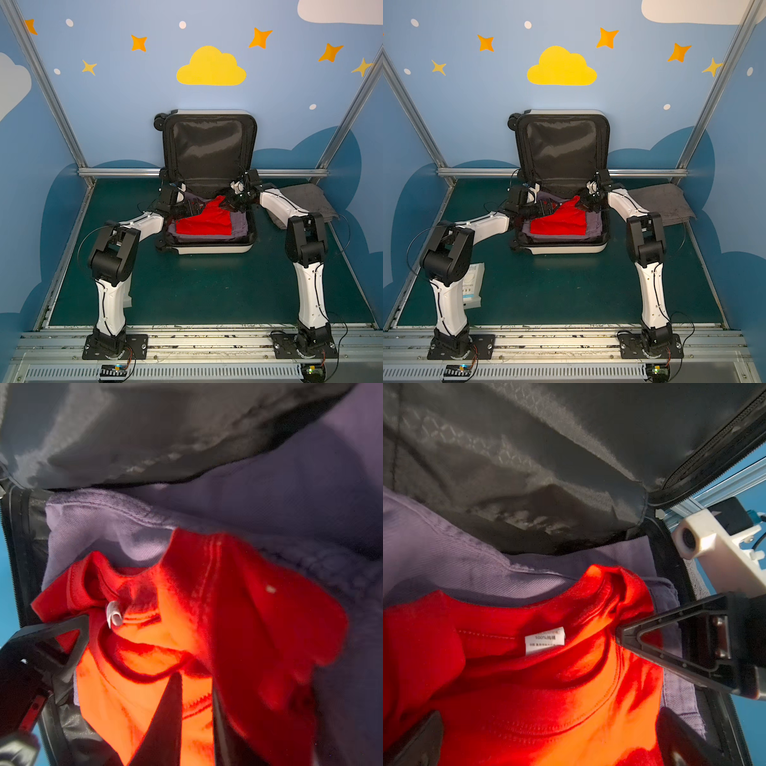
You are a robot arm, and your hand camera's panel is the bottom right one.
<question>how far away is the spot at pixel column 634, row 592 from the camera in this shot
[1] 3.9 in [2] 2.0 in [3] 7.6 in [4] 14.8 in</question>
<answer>3</answer>
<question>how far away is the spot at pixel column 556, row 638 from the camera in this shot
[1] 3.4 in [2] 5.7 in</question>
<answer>2</answer>
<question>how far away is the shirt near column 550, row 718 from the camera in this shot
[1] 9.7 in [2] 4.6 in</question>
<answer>2</answer>
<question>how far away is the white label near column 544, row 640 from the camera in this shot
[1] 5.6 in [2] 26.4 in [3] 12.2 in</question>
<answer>1</answer>
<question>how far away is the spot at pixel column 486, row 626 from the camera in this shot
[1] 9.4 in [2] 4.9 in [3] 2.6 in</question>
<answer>2</answer>
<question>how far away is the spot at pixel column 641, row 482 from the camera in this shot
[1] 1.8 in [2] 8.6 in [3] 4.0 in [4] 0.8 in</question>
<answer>2</answer>
